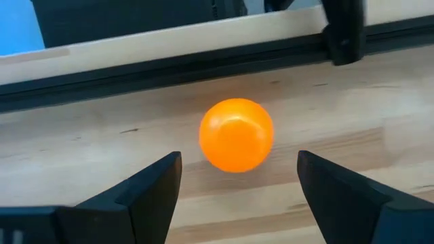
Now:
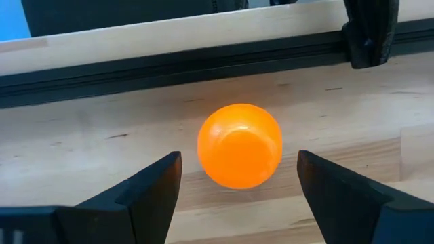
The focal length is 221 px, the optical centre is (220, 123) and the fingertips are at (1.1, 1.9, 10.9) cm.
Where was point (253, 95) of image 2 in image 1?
[247, 92]
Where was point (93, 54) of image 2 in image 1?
[104, 60]
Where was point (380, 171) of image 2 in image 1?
[368, 158]
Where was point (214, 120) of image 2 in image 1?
[213, 113]
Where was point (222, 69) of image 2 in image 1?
[218, 69]
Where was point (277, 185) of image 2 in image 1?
[272, 173]
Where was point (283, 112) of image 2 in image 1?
[276, 106]
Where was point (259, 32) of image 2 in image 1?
[252, 36]
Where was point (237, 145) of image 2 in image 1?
[232, 134]
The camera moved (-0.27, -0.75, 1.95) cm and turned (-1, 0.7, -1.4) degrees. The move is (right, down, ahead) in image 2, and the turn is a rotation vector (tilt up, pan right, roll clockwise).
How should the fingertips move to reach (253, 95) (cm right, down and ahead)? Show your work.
Match in image 1: (247, 92)
Lens distortion: small
Without the rotation = (247, 92) rotated by (1, -0.7, 1.4) degrees = (245, 89)
Shift in x = 245 - 253 = -8 px, too small to triangulate
Depth by eye ≈ 15.8 cm
Right of the camera = (x - centre x) × depth / focal length = (253 - 220) × 15.8 / 221 = 2.4 cm
Down from the camera = (y - centre y) × depth / focal length = (95 - 123) × 15.8 / 221 = -2.0 cm
Offset = (right, down, depth) - fingertips = (2.4, -2.0, 15.8) - (1.1, 1.9, 10.9) = (1.3, -3.9, 4.9) cm
Between the fingers? no
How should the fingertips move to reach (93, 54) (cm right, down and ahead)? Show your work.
Match in image 1: (104, 60)
Lens distortion: small
Without the rotation = (104, 60) rotated by (1, -0.7, 1.4) degrees = (102, 52)
Shift in x = 102 - 93 = 9 px, too small to triangulate
Depth by eye ≈ 15.1 cm
Right of the camera = (x - centre x) × depth / focal length = (93 - 220) × 15.1 / 221 = -8.7 cm
Down from the camera = (y - centre y) × depth / focal length = (54 - 123) × 15.1 / 221 = -4.7 cm
Offset = (right, down, depth) - fingertips = (-8.7, -4.7, 15.1) - (1.1, 1.9, 10.9) = (-9.8, -6.6, 4.2) cm
Between the fingers? no
